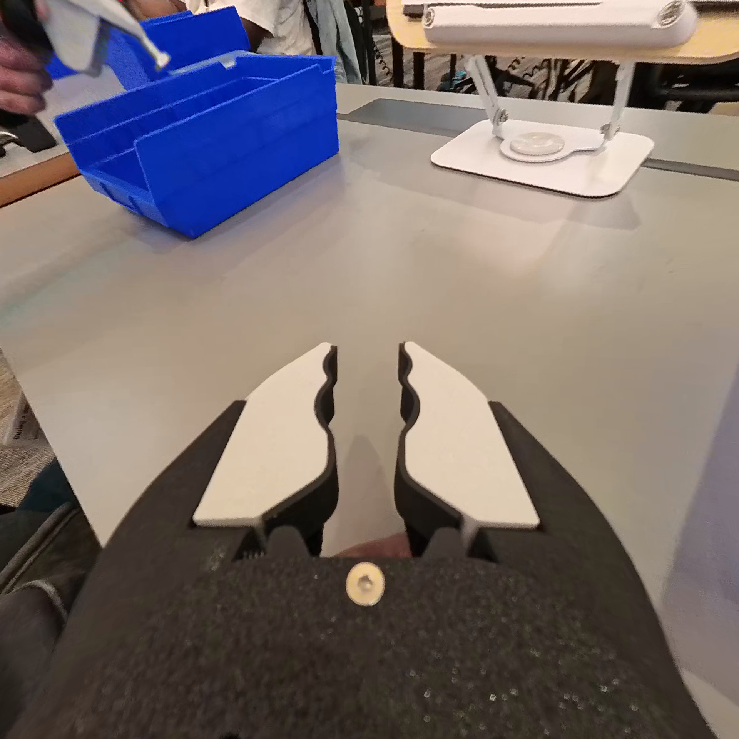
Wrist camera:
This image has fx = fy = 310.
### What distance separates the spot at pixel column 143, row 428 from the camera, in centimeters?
21.9 centimeters

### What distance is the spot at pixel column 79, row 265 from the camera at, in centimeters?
36.0 centimeters

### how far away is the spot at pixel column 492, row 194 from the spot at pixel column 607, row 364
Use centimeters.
24.3 centimeters

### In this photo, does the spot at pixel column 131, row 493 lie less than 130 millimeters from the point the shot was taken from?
No

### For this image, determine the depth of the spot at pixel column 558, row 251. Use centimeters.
28.0 centimeters

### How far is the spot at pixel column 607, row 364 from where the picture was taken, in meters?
0.206 meters

